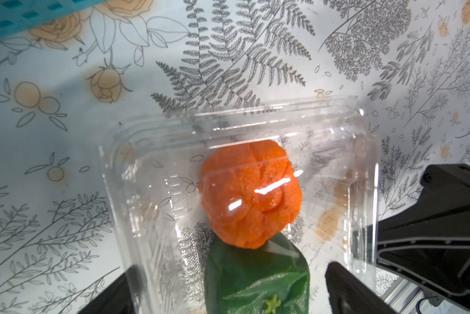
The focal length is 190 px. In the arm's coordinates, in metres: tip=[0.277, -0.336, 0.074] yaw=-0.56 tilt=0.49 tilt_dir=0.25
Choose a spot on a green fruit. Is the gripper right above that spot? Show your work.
Green fruit: pixel (256, 282)
Going straight down, the gripper lands at: (209, 226)
Error right in the picture ≈ 0.013 m
Error up in the picture ≈ -0.010 m
Picture right, in the arm's axes = (cos(yaw), sin(yaw)) = (cos(-0.56), sin(-0.56)) = (0.847, -0.531)
Picture up, in the arm's axes = (-sin(yaw), cos(yaw)) = (0.531, 0.847)
Move = error right × picture right + error up × picture up = 0.013 × (0.847, -0.531) + (-0.010) × (0.531, 0.847) = (0.006, -0.015) m
New position = tip + move = (0.277, -0.336) + (0.006, -0.015) = (0.283, -0.351) m
Length of the move = √(0.006² + (-0.015)²) = 0.016 m
Lined up (within 0.02 m)? 0.016 < 0.02, so yes
